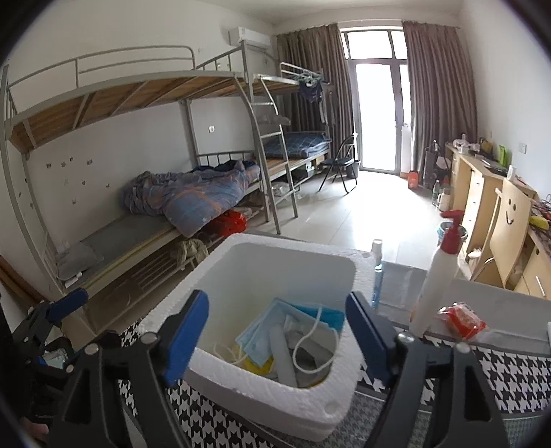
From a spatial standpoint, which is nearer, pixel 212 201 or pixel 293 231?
pixel 212 201

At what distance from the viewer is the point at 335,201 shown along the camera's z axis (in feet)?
8.63

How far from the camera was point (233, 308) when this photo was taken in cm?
25.8

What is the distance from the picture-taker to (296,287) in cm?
25.5

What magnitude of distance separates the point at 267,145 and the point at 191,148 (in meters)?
1.32

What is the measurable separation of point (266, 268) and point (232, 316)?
0.08 meters

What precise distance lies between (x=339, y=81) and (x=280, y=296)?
381.6 centimetres

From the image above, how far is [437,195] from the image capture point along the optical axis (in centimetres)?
216.9

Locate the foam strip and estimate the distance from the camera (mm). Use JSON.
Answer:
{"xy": [282, 353], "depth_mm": 216}

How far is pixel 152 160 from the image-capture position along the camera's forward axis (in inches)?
80.84

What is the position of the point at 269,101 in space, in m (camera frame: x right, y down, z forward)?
(-0.058, -1.192, 1.903)

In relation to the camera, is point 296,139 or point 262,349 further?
point 296,139

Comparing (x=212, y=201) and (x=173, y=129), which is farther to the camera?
(x=173, y=129)

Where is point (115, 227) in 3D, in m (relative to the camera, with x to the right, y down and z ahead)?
(-1.414, 0.008, 1.574)

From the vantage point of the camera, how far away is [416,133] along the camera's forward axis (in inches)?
106.19

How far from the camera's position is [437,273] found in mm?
218

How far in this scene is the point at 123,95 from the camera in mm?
1127

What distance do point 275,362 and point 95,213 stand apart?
2208 mm

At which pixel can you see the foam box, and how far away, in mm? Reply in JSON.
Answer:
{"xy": [294, 396], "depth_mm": 100}
